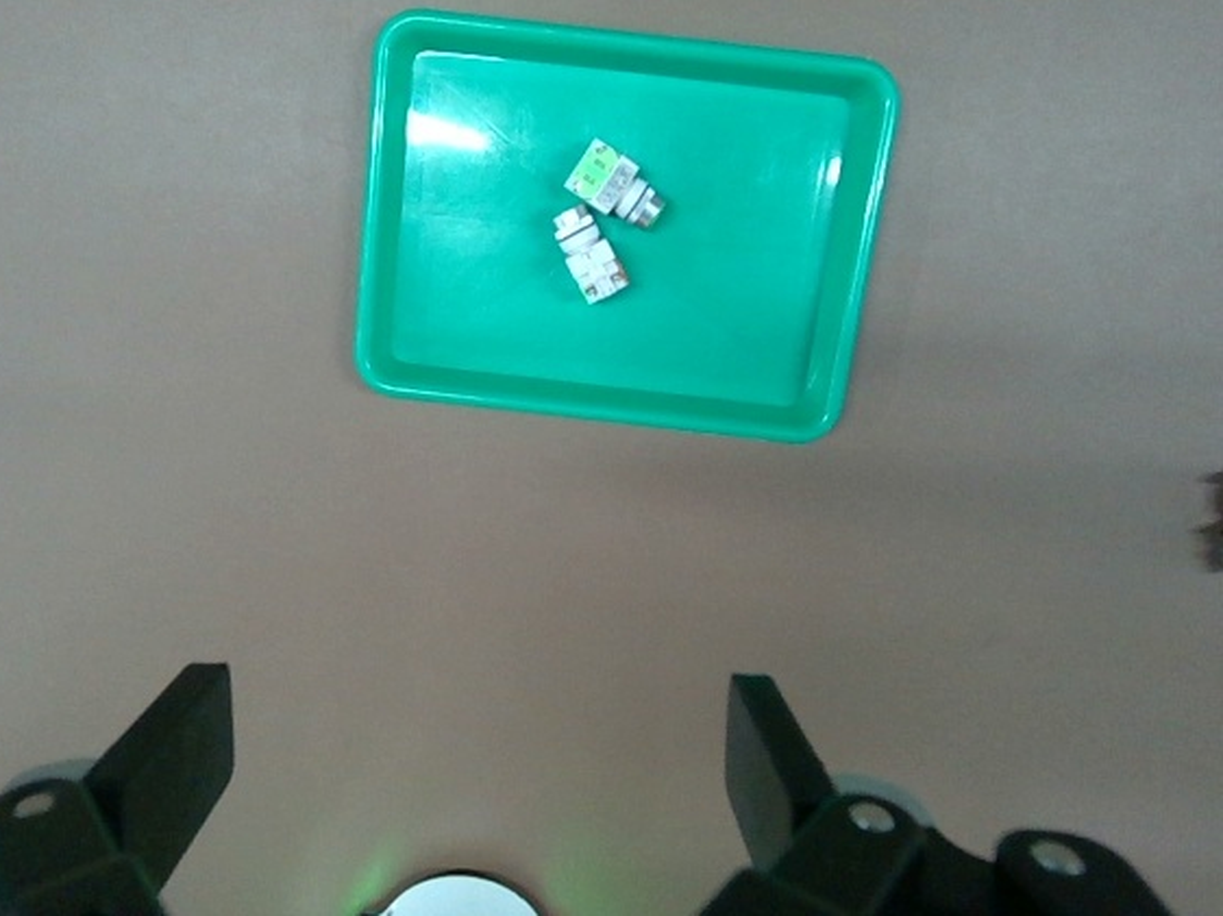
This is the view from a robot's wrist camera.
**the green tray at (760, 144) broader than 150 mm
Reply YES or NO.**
YES

